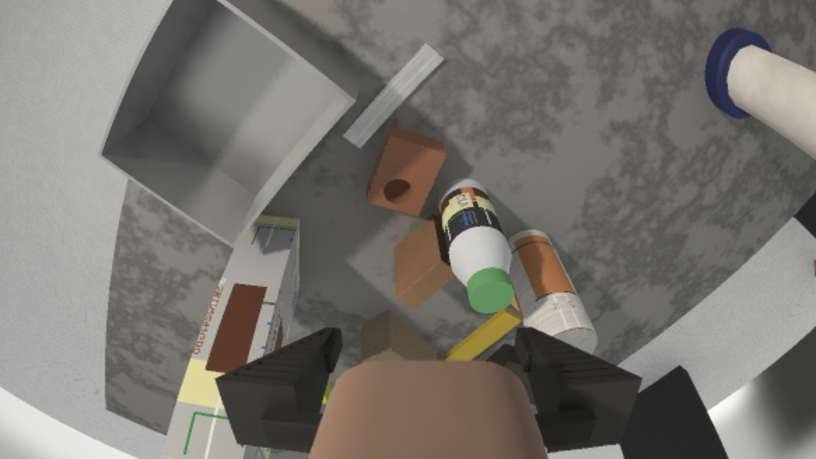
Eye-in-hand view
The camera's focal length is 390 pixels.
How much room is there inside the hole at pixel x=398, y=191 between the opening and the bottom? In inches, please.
0.6
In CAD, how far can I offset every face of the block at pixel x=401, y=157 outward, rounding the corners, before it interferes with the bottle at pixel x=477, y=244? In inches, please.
0.6
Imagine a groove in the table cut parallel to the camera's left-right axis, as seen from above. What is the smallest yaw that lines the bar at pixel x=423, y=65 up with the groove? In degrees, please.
48
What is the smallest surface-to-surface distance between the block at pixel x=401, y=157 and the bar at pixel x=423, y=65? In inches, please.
0.2
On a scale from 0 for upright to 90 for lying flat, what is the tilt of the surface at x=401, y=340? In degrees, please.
0
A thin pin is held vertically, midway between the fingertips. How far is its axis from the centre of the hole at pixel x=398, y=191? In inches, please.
1.4
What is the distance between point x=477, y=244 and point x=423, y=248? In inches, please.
2.9
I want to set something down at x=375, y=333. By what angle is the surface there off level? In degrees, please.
90
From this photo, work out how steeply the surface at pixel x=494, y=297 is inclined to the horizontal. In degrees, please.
0
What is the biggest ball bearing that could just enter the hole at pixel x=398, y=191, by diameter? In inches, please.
0.9
